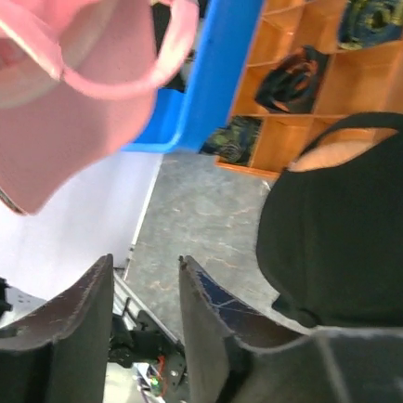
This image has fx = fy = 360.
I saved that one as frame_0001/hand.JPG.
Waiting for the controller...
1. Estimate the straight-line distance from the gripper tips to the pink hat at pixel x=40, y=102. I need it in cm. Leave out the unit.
13.9
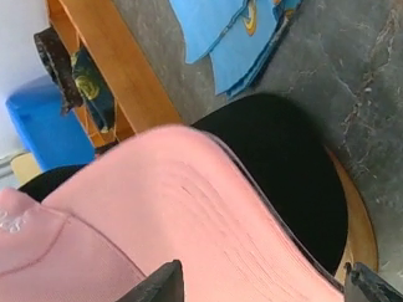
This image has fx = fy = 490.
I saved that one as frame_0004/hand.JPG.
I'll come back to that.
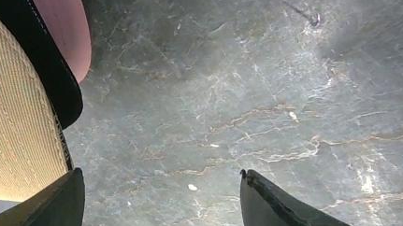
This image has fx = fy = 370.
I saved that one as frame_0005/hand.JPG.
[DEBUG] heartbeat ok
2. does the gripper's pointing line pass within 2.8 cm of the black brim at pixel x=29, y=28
no
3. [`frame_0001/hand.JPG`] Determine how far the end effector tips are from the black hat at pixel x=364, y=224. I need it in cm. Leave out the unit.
14.8
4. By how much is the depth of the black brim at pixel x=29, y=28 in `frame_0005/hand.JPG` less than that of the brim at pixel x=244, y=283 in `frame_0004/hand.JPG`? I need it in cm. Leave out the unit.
9.7
